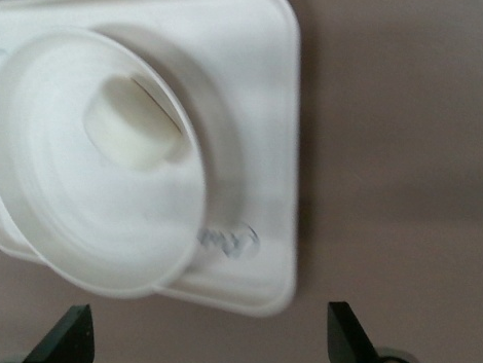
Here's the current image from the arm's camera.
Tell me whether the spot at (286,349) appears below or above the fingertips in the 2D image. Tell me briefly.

In the 2D image, the spot at (286,349) is below the fingertips.

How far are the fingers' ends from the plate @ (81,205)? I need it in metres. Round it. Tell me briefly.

approx 0.21 metres

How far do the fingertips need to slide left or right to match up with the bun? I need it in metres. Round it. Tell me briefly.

About 0.06 metres to the left, I think.

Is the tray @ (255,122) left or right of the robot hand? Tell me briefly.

The answer is right.

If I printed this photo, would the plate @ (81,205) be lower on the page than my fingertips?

No.

